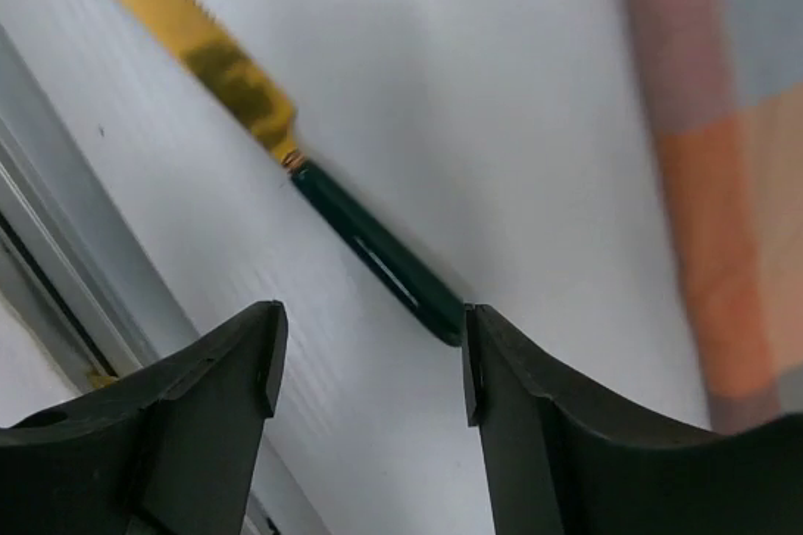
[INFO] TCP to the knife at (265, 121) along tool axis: 5.8 centimeters.
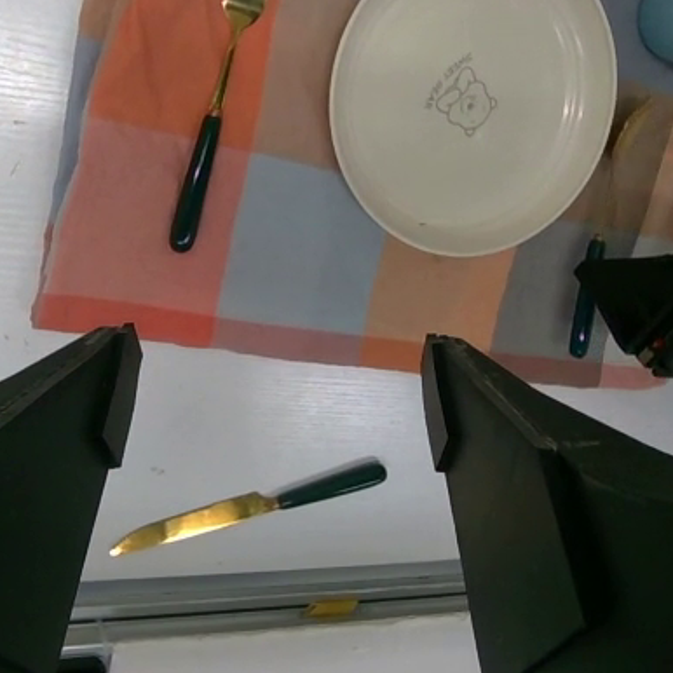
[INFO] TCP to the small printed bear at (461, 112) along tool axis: 27.9 centimeters.
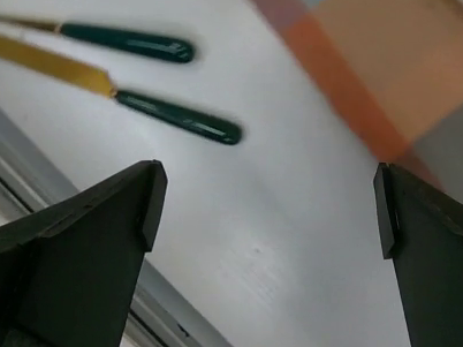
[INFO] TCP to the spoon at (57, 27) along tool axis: 13.7 centimeters.
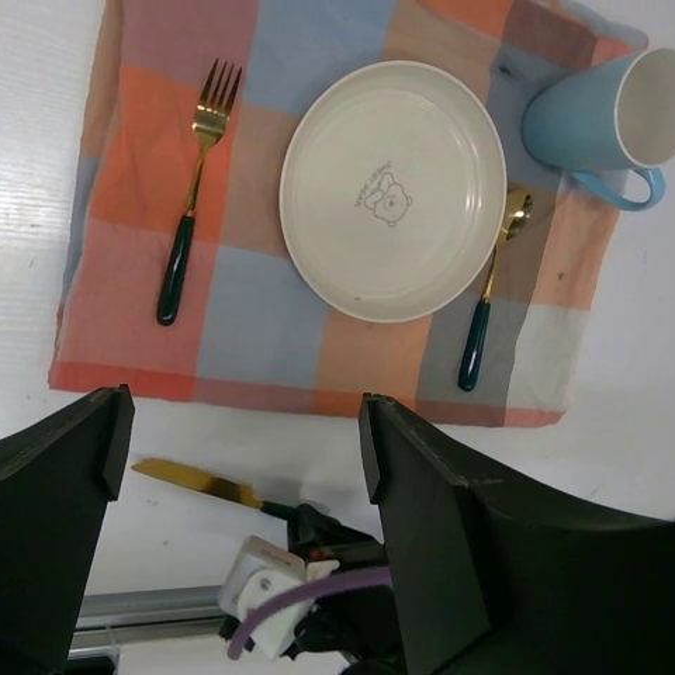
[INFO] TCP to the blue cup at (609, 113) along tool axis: 28.7 centimeters.
